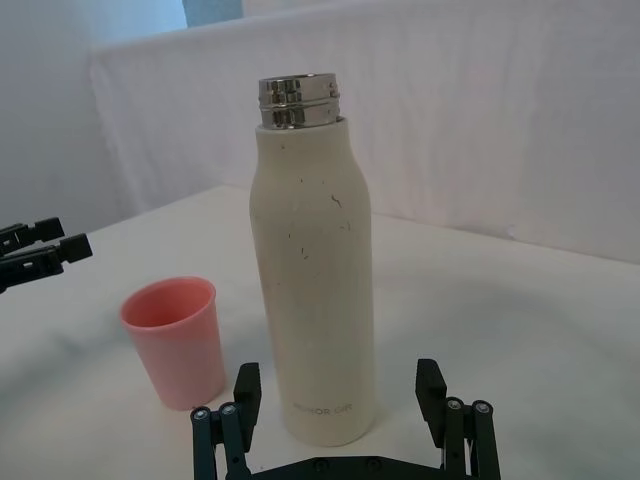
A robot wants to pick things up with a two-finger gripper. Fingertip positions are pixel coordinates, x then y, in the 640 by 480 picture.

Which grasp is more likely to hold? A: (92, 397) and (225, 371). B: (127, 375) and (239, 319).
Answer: B

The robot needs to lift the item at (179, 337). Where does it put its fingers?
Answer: [[115, 352], [233, 310]]

